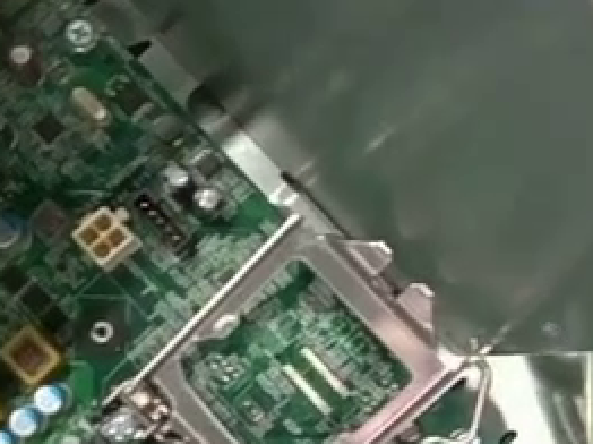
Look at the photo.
> Estimate the distance from the camera to the spot at column 200, row 381. I need it in centimeters.
20.6 cm.
> what is distance of the spot at column 397, row 440 to the camera
I need it in centimeters.
20.7 cm.
> Looking at this photo, what's the depth of the spot at column 308, row 288 (centimeters)?
21.2 cm.
> Estimate the distance from the camera to the spot at column 299, row 202. I need it in centimeters.
21.9 cm.
> How much distance separates the camera from the spot at column 62, row 134 (centimeters)?
21.4 cm.
> Tell me the distance between the spot at column 299, row 202 and the spot at column 308, row 288. I need it in centimeters.
2.2 cm.
> What depth does the camera see the spot at column 342, row 263 at (centimeters)?
21.4 cm.
> What's the depth to the spot at column 492, row 3 (centimeters)?
8.8 cm.
